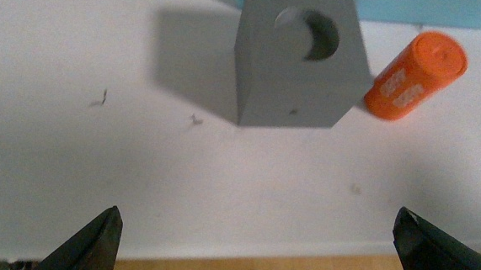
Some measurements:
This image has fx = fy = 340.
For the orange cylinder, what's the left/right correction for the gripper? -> Roughly 158mm right.
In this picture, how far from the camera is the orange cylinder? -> It's about 260mm away.
